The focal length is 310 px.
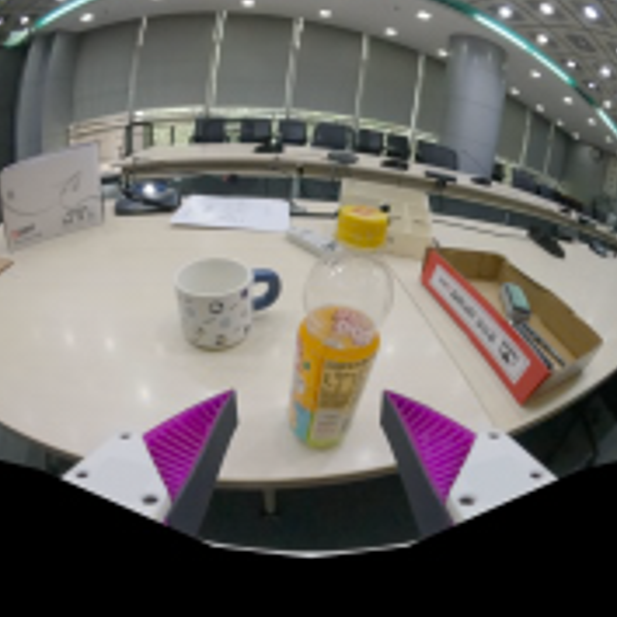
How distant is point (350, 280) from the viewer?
0.173m

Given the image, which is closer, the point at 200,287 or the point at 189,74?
the point at 200,287

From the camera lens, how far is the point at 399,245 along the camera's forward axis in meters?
0.641

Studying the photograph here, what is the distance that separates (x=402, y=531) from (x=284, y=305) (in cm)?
90.6

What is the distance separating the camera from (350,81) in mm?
4408

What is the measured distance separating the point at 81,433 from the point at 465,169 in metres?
4.734

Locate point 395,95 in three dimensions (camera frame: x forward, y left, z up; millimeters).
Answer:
(4735, -1729, 4134)

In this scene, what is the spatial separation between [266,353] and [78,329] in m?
0.280

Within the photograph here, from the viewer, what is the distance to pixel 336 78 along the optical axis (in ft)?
14.146

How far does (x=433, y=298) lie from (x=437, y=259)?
0.069m

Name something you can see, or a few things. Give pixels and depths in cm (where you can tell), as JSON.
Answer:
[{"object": "pale round table", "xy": [61, 346], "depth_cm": 30.7}, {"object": "green light strip", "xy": [447, 1]}]

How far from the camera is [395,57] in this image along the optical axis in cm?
420.7

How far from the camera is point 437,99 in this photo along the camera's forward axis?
4.893 m

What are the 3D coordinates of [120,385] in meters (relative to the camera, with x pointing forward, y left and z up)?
(0.287, 0.211, -0.091)

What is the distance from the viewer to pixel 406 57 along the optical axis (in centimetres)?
422.2

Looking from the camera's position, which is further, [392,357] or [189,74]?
[189,74]

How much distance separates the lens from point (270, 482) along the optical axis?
0.788 ft

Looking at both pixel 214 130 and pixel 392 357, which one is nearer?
pixel 392 357
